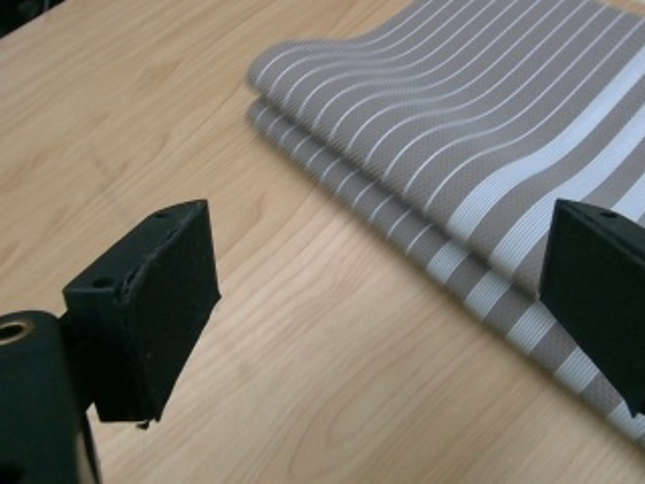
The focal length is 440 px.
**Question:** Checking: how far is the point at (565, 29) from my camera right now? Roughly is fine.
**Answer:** 0.27 meters

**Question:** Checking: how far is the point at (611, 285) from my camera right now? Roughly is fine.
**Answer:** 0.08 meters

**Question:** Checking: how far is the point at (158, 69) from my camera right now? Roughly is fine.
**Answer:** 0.34 meters

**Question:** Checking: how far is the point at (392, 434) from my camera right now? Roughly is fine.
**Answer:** 0.18 meters

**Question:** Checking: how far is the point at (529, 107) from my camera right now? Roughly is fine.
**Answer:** 0.24 meters

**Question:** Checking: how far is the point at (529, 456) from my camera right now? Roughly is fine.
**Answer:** 0.17 meters

